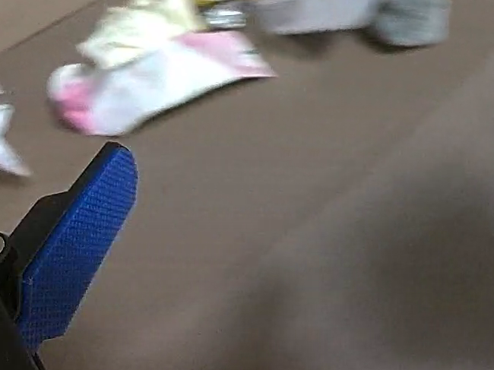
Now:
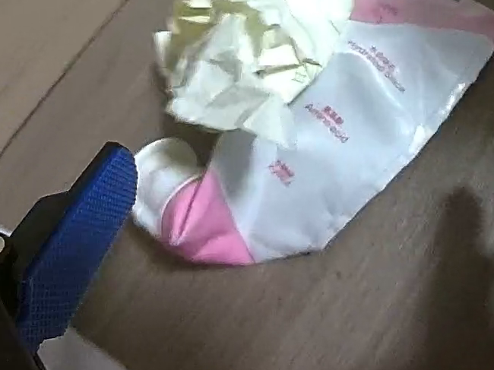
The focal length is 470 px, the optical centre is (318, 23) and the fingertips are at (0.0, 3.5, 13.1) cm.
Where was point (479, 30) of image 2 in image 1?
[244, 71]
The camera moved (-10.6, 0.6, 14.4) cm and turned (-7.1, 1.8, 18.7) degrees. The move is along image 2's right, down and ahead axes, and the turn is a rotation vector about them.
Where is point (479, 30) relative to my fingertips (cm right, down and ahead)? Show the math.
In image 1: (244, 71)
Lens distortion: small
Corrected for the turn = (244, 71) rotated by (7.1, -1.8, -18.7) degrees = (240, 37)
Parallax in x = 240 − 479 = -239 px
Pixels from centre = 240 − 318 = -78 px
Depth = (focal length × move right − pixels from centre × move ahead) ÷ parallax = (470 × (-10.6) − (-78) × 14.4) ÷ (-239) = (-4982 − (-1123.2)) ÷ (-239) = -3858.8 ÷ (-239) = 16.1 cm
Right of the camera ≈ 5.8 cm
Down from the camera ≈ 0.2 cm
From the fingertips = (right, down, depth) − fingertips = (5.8, 0.2, 16.1) − (0.0, 3.5, 13.1) = (5.8, -3.3, 3.0) cm
Between the fingers? no
